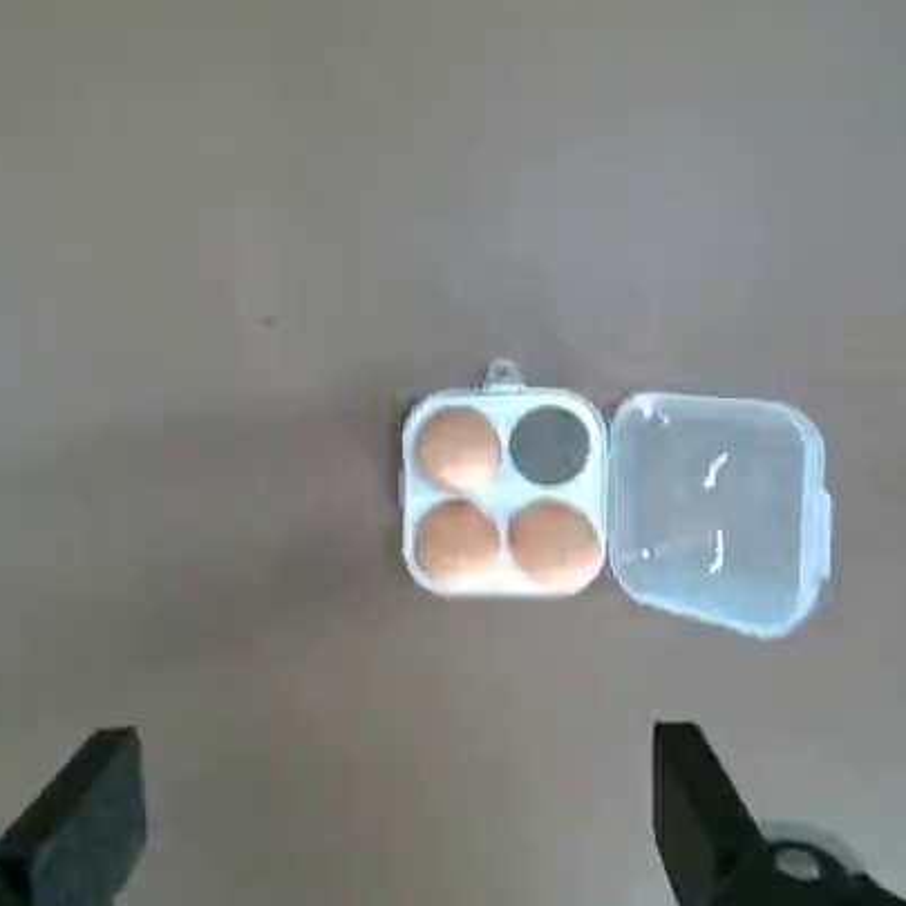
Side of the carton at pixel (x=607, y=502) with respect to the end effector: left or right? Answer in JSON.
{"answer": "right"}

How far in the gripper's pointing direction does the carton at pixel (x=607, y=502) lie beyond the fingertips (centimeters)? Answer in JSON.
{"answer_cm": 27.8}

